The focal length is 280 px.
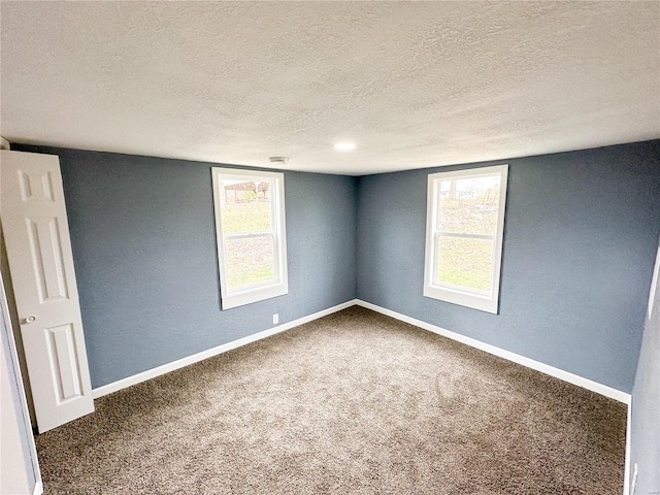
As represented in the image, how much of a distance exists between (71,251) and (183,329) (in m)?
1.23

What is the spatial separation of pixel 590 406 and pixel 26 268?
452 centimetres

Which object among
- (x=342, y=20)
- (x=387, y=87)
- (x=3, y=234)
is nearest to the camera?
(x=342, y=20)

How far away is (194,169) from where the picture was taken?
2912mm

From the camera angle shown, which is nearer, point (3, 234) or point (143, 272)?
point (3, 234)

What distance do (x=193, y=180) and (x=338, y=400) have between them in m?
2.57

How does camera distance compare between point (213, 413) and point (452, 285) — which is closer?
point (213, 413)

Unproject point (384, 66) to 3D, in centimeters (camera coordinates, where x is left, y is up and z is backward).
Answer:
(-19, 62, -96)

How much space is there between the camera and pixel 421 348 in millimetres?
3363

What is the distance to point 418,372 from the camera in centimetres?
288

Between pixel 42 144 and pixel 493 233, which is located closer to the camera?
pixel 42 144

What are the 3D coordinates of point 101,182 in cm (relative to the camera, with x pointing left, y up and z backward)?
(195, 56, -239)

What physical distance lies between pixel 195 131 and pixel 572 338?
11.9ft

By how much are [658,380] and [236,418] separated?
256 centimetres

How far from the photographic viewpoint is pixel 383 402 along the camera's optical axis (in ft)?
8.04

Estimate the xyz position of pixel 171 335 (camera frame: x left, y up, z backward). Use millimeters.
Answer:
(1642, -915, -2912)

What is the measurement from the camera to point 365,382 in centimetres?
275

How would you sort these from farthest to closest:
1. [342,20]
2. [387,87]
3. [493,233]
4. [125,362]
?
[493,233] → [125,362] → [387,87] → [342,20]

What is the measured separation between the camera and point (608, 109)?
143 cm

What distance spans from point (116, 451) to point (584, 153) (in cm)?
437

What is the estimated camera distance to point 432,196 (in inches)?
141

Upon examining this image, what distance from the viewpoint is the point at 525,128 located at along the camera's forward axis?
1.76 meters

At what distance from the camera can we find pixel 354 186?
449 centimetres
